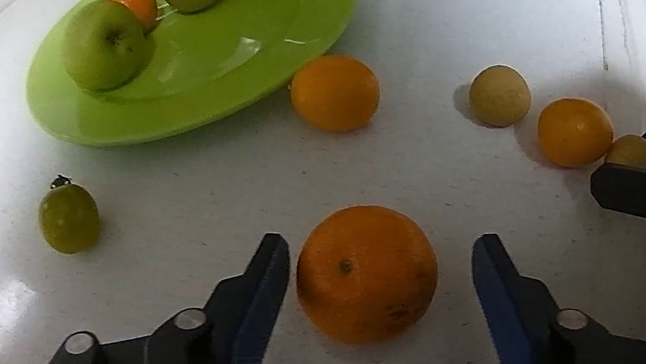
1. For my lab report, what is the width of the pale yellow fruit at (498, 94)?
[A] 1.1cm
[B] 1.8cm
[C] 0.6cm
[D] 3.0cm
[D]
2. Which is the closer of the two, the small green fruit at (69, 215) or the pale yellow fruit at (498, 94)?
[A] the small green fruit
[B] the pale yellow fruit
[A]
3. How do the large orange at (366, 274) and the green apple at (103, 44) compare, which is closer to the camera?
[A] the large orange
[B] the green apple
[A]
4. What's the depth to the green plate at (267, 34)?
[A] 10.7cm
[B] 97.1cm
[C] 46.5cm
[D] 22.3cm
[D]
